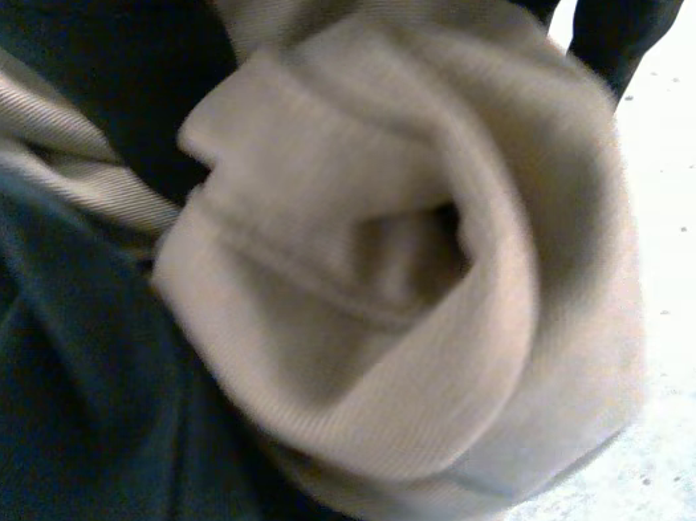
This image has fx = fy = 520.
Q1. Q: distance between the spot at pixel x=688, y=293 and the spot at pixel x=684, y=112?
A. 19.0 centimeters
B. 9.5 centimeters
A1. A

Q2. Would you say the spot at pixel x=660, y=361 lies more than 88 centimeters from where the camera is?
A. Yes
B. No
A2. B

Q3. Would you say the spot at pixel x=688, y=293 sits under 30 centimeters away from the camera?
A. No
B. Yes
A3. A

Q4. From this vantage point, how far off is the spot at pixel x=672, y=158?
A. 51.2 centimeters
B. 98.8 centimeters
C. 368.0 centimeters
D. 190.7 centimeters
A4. A

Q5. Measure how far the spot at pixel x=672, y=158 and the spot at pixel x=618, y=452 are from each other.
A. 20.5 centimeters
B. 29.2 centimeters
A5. B

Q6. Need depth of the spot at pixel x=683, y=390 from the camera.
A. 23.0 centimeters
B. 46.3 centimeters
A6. B

